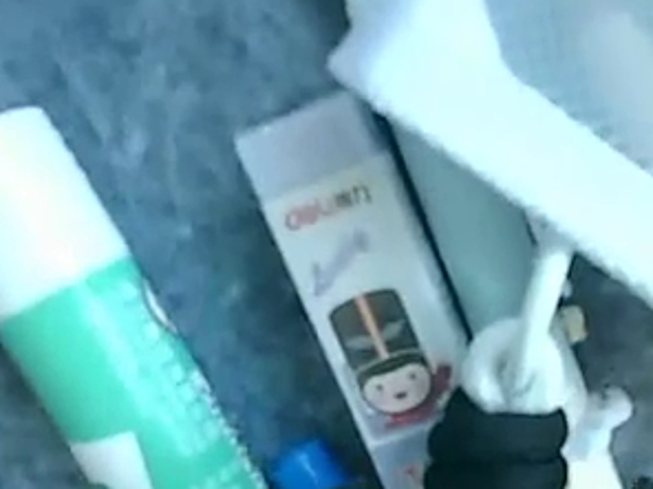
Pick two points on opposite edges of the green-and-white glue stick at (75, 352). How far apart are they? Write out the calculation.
Real size ≈ 1.8 cm
Endpoints: (28, 382), (157, 302)
Size in pixels = √((157 - 28)² + (382 - 302)²) = 152 px
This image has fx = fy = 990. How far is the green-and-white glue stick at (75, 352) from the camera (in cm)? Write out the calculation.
Depth = focal length · real size / size in pixels = 990 · 1.8 / 152 = 11.7 cm
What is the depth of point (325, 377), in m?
0.139
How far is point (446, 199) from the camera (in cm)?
12.2
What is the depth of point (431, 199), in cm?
12.3
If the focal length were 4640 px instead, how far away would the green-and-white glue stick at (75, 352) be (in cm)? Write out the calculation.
Depth = focal length · real size / size in pixels = 4640 · 1.8 / 152 = 54.9 cm
